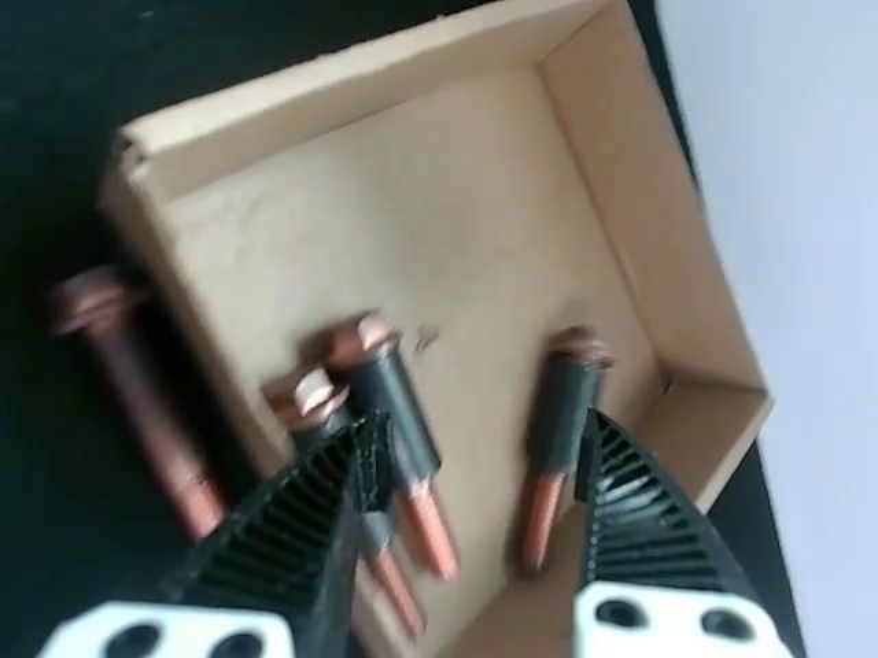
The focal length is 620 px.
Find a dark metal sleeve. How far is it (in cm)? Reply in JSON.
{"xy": [568, 384], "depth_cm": 23.4}
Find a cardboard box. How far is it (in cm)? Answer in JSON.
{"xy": [471, 174], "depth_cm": 22.9}
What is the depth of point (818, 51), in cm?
23.6
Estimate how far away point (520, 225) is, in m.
0.24
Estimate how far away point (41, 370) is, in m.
0.15
